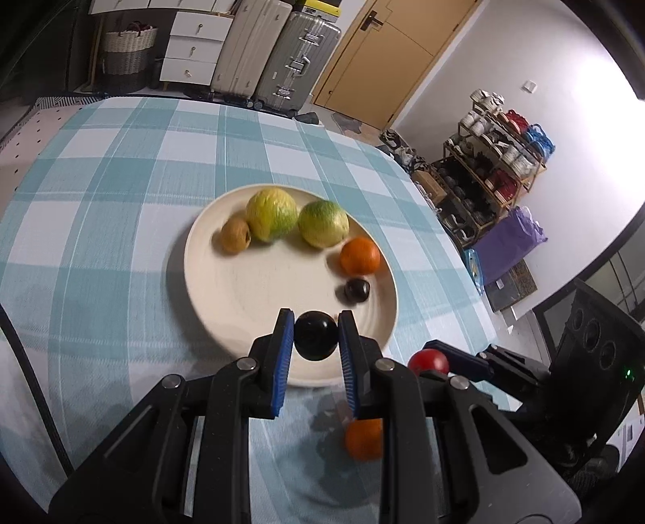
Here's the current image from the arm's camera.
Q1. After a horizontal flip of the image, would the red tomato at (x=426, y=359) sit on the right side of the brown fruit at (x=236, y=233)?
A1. no

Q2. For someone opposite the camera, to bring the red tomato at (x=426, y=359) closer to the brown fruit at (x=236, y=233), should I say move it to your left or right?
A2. right

